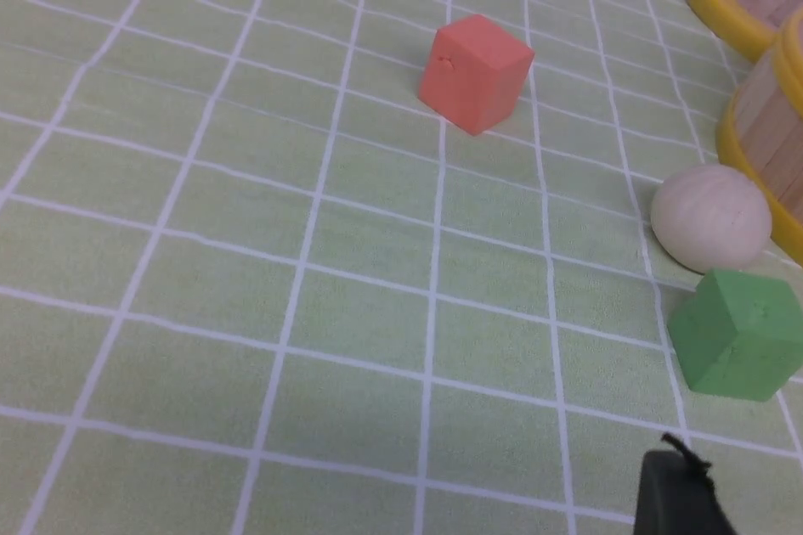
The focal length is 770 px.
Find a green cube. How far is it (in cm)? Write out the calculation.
Pixel: (744, 342)
Endpoints: (689, 386), (788, 285)
Size in pixels = sqrt((788 - 689)^2 + (386 - 285)^2) = 141 px
Physical size ≈ 5.4 cm
Distance = focal length * physical size / size in pixels = 770 * 5.4 / 141 = 29.5 cm
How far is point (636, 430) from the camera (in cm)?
27.3
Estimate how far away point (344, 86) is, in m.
0.349
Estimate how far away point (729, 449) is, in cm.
28.3
